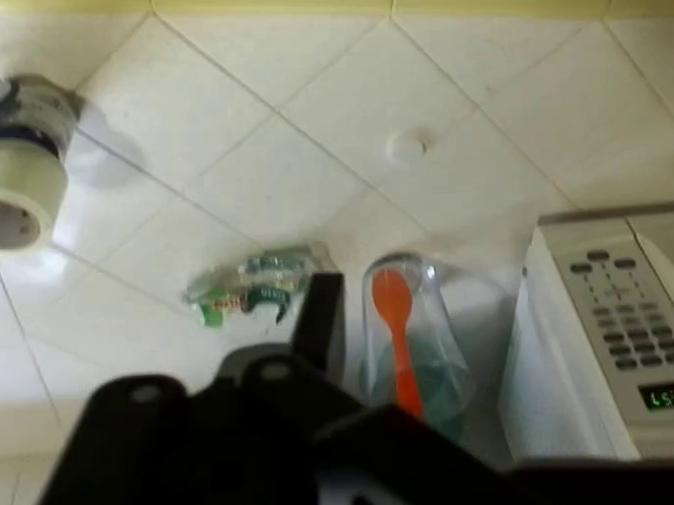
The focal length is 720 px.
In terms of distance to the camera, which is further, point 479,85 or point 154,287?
point 154,287

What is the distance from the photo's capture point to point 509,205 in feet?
2.035

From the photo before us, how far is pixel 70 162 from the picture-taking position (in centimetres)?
55.3

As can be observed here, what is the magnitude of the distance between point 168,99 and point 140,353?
29.0 centimetres

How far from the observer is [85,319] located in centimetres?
67.4

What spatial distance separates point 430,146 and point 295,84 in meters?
0.120

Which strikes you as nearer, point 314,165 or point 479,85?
point 479,85

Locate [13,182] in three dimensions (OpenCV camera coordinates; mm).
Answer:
(-190, -42, 444)

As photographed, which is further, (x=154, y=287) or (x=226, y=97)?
(x=154, y=287)

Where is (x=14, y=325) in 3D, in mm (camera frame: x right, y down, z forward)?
(-284, 64, 673)

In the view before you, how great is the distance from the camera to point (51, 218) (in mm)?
453

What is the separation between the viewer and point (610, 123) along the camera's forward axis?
1.854 ft

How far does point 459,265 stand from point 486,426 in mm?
257

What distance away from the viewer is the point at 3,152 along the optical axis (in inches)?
18.11

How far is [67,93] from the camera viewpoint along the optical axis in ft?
1.679

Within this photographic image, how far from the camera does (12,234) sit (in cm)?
46.8

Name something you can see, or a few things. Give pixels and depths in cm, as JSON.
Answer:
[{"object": "orange spoon", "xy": [400, 342], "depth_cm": 61.0}]

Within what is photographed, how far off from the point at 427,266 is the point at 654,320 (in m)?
0.214
